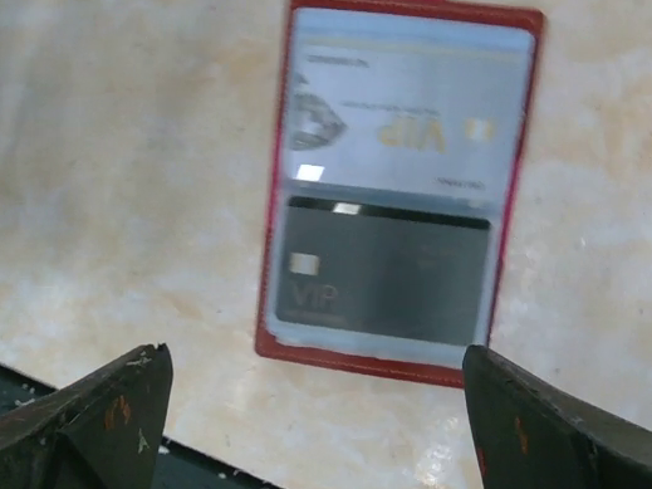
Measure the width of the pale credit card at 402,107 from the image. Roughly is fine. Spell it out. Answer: Six centimetres.
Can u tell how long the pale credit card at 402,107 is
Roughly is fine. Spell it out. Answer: Ten centimetres.
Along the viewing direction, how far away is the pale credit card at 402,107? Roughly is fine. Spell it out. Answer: Twenty-three centimetres.
